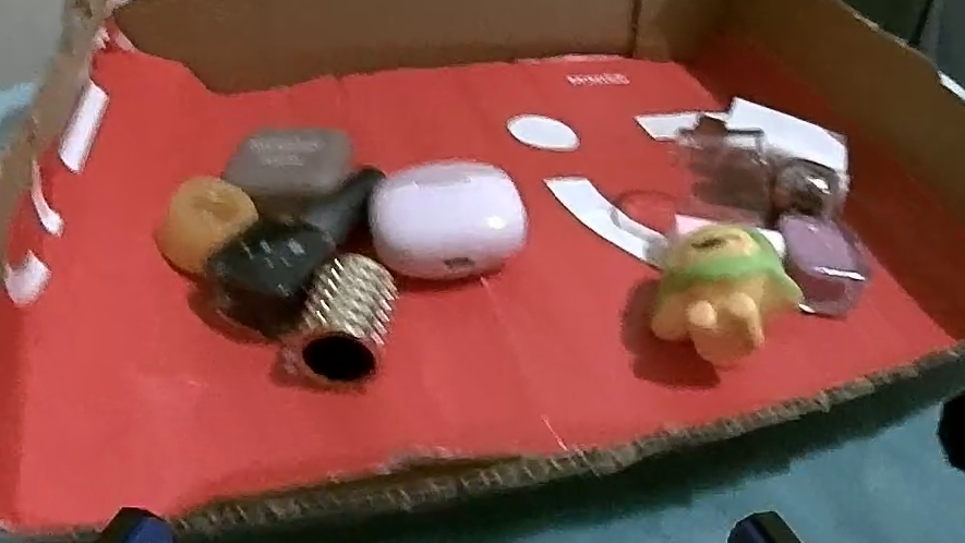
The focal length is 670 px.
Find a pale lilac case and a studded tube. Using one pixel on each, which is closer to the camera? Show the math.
Pale lilac case: pixel (447, 224), depth ~ 21.2 cm
Studded tube: pixel (340, 315), depth ~ 18.2 cm
Compare the depths: 18.2 < 21.2
Closer to the camera: studded tube
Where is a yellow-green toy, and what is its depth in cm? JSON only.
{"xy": [724, 289], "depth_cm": 18.5}
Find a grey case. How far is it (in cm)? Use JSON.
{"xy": [288, 161], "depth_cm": 24.7}
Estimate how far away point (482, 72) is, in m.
0.34
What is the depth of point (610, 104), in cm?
33.3
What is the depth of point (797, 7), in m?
0.30
